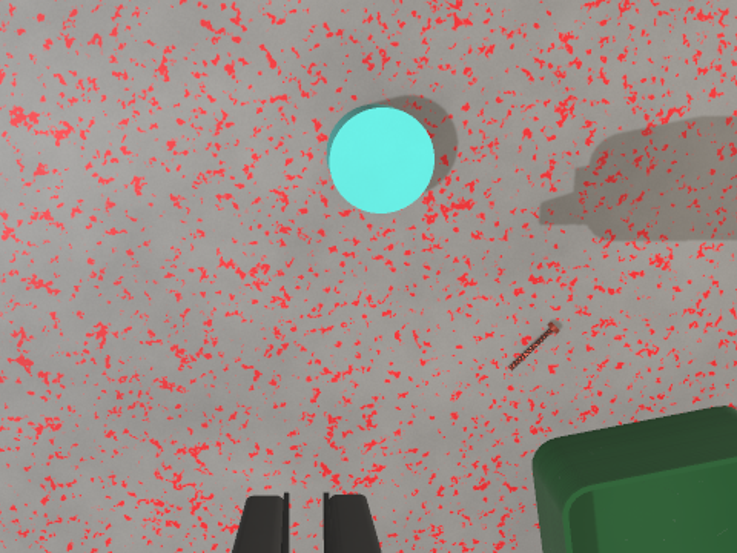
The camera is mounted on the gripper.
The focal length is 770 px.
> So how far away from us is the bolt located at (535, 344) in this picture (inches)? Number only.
13.1
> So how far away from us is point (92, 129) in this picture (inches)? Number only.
11.6
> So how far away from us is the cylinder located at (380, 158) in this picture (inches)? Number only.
11.2
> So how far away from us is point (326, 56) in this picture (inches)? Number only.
11.7
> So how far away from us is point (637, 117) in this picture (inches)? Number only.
12.4
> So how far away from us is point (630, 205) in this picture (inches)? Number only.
12.8
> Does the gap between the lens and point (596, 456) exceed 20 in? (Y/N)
N.
